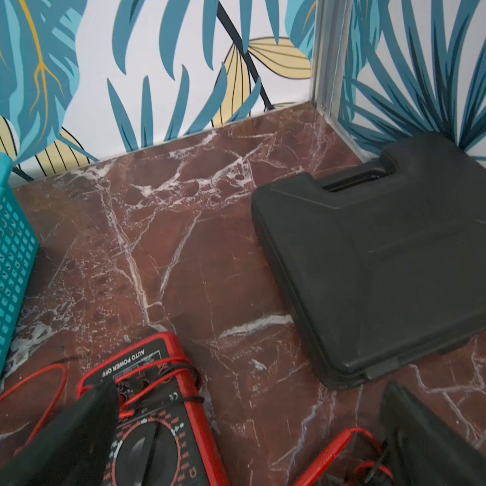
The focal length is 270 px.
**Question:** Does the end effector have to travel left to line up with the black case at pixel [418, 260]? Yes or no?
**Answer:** no

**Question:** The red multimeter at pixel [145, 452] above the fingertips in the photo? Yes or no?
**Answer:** no

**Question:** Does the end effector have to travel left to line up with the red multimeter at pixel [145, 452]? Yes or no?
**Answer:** yes

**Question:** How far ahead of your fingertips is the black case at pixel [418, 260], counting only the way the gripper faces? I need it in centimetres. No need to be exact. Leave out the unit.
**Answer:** 13

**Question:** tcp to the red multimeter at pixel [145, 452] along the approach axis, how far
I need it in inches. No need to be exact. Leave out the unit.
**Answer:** 2

